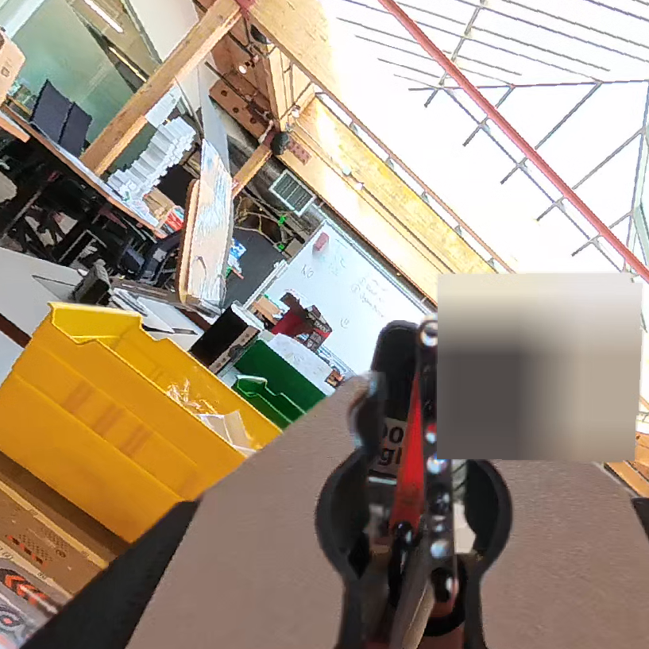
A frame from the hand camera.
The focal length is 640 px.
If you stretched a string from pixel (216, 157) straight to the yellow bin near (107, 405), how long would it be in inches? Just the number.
42.4
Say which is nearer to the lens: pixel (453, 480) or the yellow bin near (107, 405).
pixel (453, 480)
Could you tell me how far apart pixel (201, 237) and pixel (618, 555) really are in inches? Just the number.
52.2
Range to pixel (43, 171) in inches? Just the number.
177.9
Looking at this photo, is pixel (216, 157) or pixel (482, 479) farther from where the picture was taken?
pixel (216, 157)
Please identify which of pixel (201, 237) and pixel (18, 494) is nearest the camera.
pixel (18, 494)
